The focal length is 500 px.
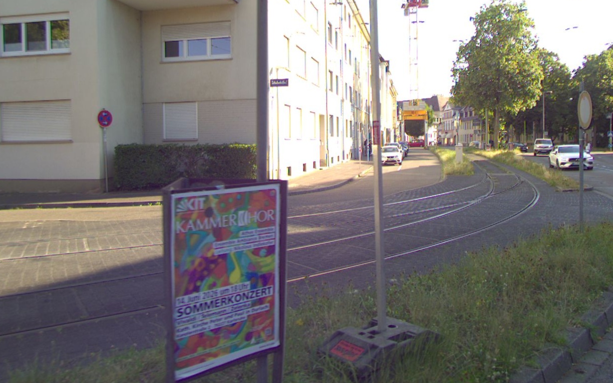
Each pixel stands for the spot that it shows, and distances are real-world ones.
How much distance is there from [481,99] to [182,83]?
1693 inches

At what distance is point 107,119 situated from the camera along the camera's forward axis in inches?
680

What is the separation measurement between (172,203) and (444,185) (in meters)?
9.58

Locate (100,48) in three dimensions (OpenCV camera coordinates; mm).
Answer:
(-7216, -4827, 17041)

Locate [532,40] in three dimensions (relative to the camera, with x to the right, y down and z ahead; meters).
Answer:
(26.75, -17.21, 57.46)

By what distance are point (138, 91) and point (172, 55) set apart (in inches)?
75.6

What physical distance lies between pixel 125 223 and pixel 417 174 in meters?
17.5

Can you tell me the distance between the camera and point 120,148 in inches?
678

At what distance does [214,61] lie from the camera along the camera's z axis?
18.8m

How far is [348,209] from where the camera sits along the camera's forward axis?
501 inches

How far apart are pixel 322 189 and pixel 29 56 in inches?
456

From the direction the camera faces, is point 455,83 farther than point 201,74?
Yes

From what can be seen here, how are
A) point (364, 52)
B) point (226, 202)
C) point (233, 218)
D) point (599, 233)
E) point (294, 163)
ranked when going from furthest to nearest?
1. point (364, 52)
2. point (294, 163)
3. point (226, 202)
4. point (233, 218)
5. point (599, 233)

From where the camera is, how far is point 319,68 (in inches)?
1142

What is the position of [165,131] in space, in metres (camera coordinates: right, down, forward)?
(-5.63, -2.30, 19.70)

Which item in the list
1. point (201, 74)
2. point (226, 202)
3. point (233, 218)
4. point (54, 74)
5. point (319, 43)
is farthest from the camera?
point (319, 43)

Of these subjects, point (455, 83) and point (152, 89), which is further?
point (455, 83)

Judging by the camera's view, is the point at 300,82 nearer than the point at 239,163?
No

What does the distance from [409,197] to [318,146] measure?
558 inches

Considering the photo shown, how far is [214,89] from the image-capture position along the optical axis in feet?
62.3

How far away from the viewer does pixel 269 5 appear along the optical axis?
257 centimetres

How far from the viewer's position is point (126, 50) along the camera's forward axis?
60.8 feet

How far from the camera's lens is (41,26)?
17377mm
